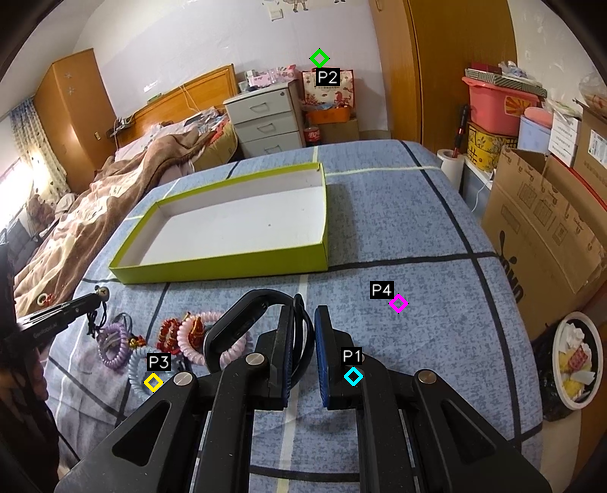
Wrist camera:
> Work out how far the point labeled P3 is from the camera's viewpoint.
roughly 15 cm
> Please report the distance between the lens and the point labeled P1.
roughly 7 cm
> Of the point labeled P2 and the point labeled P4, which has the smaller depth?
the point labeled P4
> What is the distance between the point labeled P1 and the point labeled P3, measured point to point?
roughly 18 cm
